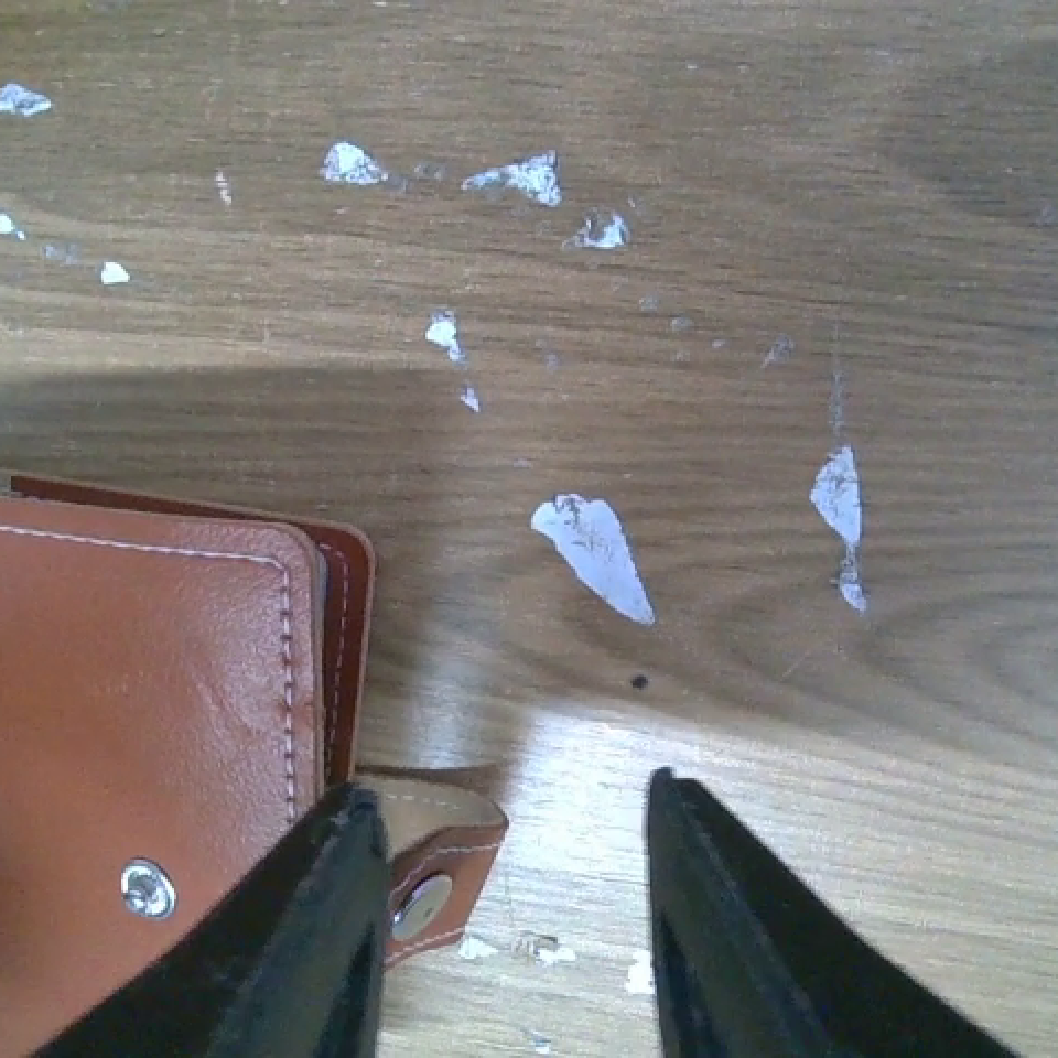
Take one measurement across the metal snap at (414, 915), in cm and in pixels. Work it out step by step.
Real span ≈ 1.1 cm
Opposite edges: (395, 939), (446, 876)
Span in the image = √((446 - 395)² + (939 - 876)²) = 81 px
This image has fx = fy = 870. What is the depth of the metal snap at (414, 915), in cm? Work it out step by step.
Distance from the camera = focal length · real span / span in the image = 870 · 1.1 / 81 = 11.8 cm
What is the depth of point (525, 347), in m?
0.119
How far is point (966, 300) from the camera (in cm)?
11.1
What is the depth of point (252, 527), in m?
0.100
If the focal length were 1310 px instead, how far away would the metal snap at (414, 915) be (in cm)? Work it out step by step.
Distance from the camera = focal length · real span / span in the image = 1310 · 1.1 / 81 = 17.8 cm
